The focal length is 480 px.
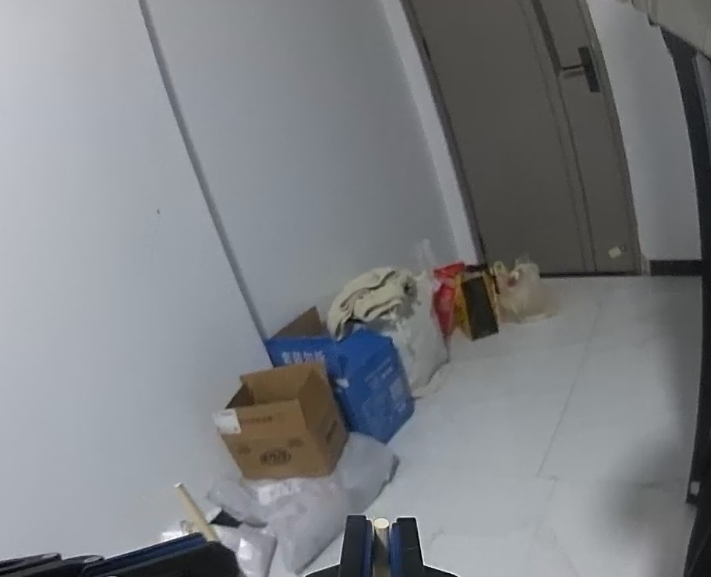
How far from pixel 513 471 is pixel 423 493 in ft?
0.77

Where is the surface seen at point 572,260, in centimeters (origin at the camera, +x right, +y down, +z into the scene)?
(107.2, -18.3, 223.4)

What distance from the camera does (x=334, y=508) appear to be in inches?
40.35

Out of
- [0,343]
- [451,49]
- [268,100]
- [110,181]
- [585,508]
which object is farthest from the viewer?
[451,49]

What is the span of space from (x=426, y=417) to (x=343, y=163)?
3.239ft

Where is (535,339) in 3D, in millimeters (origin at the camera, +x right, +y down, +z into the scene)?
(671, 171, 1701)

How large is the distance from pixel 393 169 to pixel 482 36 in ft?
2.72

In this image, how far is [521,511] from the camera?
940 millimetres

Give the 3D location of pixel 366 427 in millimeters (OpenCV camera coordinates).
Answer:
(31, 384, 1282)

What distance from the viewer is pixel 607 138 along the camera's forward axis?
6.239 feet

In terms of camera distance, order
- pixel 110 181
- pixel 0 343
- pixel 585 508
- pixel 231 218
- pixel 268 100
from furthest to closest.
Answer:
pixel 268 100
pixel 231 218
pixel 110 181
pixel 585 508
pixel 0 343

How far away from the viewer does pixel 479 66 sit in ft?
6.91

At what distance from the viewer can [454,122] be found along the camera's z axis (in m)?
2.31

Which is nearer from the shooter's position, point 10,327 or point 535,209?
point 10,327

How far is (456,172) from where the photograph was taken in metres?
2.37

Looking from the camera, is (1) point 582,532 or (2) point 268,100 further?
(2) point 268,100

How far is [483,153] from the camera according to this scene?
2.29 m

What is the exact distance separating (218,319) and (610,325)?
1.38 metres

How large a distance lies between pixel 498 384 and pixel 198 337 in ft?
3.08

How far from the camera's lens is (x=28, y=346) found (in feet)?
2.74

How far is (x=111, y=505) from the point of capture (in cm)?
91.2

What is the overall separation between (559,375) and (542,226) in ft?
3.49

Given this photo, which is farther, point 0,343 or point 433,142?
point 433,142
